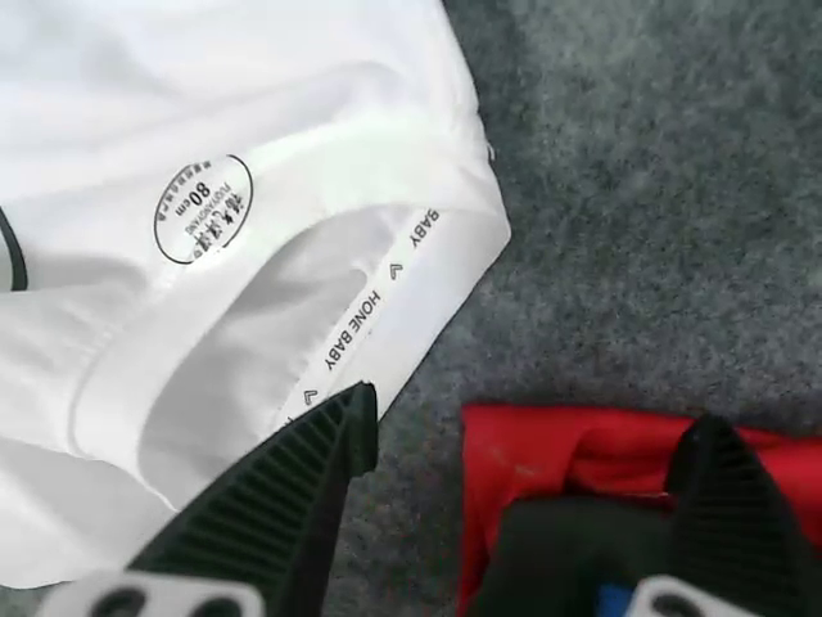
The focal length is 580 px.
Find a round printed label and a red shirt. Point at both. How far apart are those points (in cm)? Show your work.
Round printed label: pixel (203, 210), depth: about 16.4 cm
Red shirt: pixel (565, 451), depth: about 17.5 cm
Offset across the image: about 12.7 cm
Depth offset = 17.5 - 16.4 = 1.1 cm
Straight-line distance = sqrt(offset across the image^2 + depth offset^2) = sqrt(12.7^2 + 1.1^2) = 12.7 cm
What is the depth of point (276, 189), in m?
0.163
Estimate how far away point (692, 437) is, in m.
0.108
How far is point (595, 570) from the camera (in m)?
0.165
